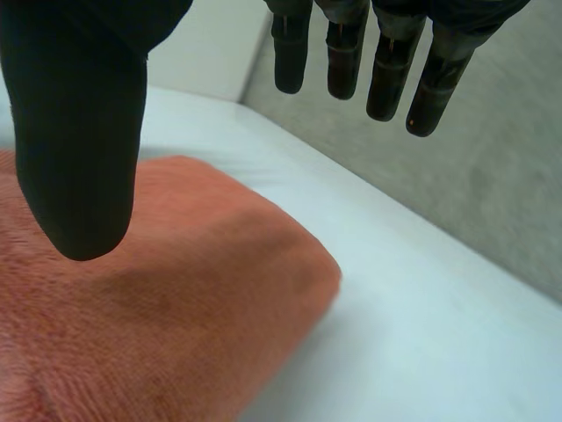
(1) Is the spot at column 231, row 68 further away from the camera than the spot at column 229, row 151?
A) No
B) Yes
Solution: B
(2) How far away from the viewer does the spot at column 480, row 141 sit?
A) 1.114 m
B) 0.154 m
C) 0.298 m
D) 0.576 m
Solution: D
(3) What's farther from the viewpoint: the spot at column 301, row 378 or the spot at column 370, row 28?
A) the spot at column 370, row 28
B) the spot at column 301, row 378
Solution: A
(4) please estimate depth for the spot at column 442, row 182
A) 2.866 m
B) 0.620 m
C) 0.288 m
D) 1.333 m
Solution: B
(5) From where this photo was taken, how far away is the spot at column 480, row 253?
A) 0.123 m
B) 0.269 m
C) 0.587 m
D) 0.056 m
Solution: C
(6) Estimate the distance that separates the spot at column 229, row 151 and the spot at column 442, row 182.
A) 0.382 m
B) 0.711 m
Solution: A
